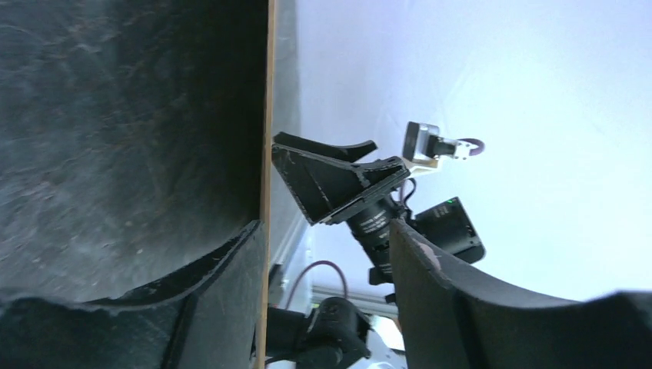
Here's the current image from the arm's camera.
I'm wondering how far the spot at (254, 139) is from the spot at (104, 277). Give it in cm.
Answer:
22.8 cm
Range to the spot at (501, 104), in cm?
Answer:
54.0 cm
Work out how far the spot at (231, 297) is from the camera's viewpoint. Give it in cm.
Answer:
9.2 cm
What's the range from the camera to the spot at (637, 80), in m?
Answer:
0.487 m
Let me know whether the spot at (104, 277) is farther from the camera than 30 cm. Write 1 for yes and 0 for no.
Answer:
0
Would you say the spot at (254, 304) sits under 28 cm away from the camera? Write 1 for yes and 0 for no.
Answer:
1
